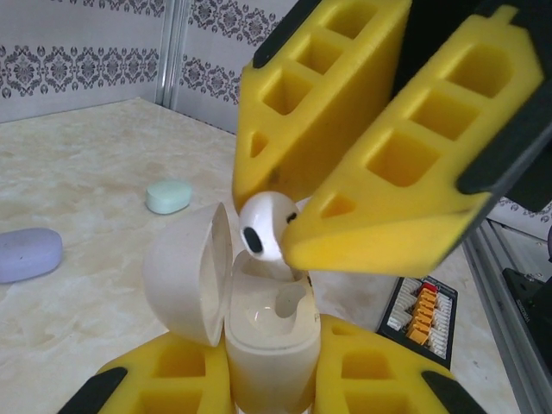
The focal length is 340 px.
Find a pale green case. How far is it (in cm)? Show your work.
Position in the image: (168, 197)
Edge pixels: (146, 196), (191, 196)
Apparent size = 191 − 146 = 45 px
Physical size ≈ 5.4 cm
Depth = focal length × physical size ÷ apparent size = 340 × 5.4 ÷ 45 = 40.8 cm
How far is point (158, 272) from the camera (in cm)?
6.7
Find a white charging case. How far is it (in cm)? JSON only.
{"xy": [267, 345], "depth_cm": 6.5}
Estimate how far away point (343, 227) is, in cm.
6.6
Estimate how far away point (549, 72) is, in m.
0.061
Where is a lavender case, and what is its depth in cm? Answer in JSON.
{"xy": [26, 254], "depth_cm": 26.8}
